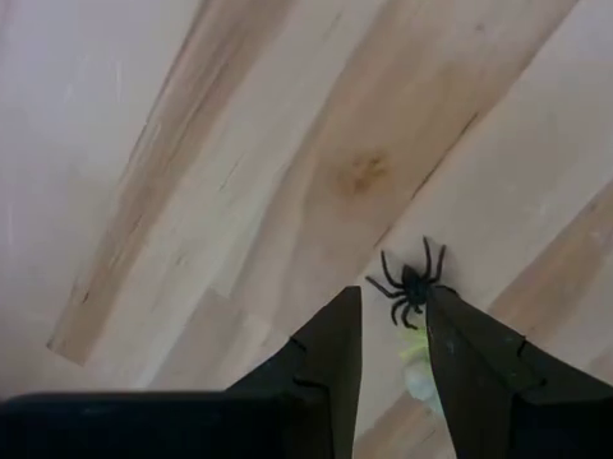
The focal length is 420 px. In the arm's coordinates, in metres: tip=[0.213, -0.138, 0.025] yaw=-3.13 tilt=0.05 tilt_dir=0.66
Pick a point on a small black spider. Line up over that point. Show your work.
Small black spider: pixel (414, 286)
Spot straight below the gripper: (391, 251)
Offset right in the picture ≈ 0.009 m
Offset up in the picture ≈ -0.013 m
Picture right, in the arm's axes = (cos(yaw), sin(yaw)) = (cos(-3.13), sin(-3.13)) = (-1.000, -0.012)
Picture up, in the arm's axes = (-sin(yaw), cos(yaw)) = (0.012, -1.000)
Move = offset right × picture right + offset up × picture up = 0.009 × (-1.000, -0.012) + (-0.013) × (0.012, -1.000) = (-0.009, 0.013) m
Goal = tip + move = (0.213, -0.138) + (-0.009, 0.013) = (0.204, -0.125) m
Distance to move = √((-0.009)² + 0.013²) = 0.016 m
Lined up already (within 0.02 m)? 0.016 < 0.02, so yes
